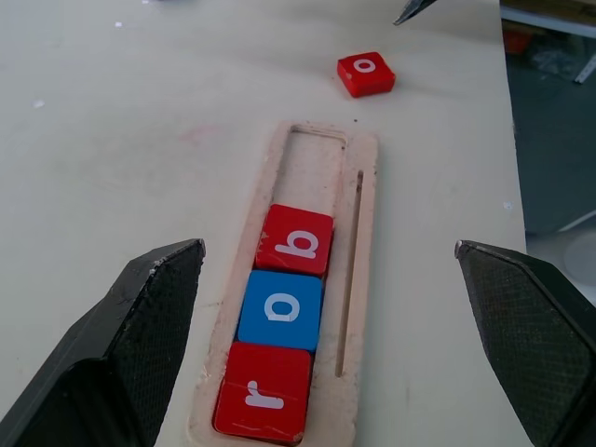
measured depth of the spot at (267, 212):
17 centimeters
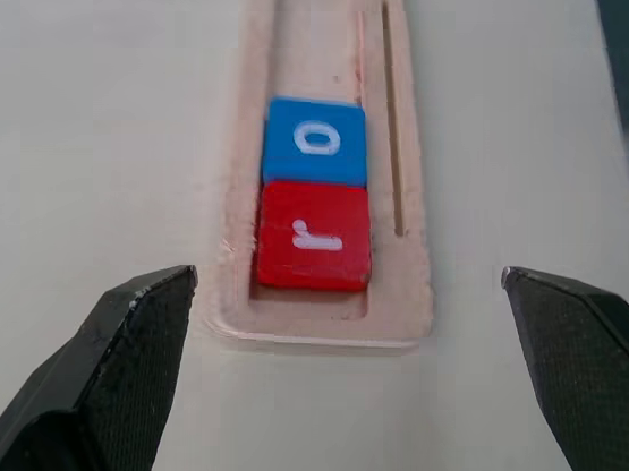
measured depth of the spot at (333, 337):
12 centimeters
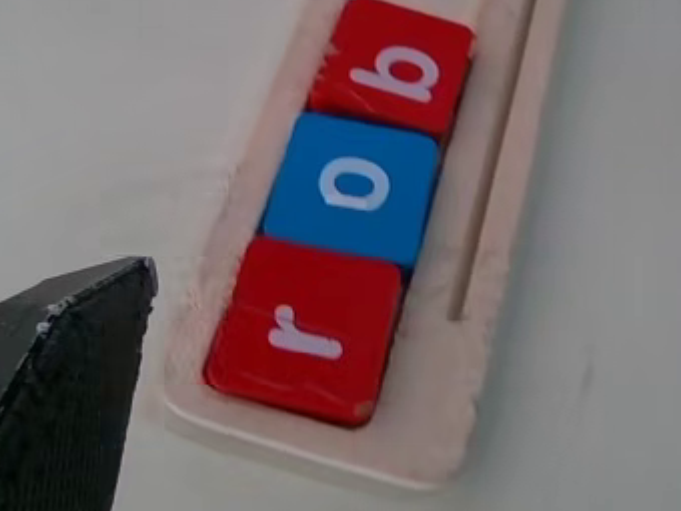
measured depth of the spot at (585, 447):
15 centimeters
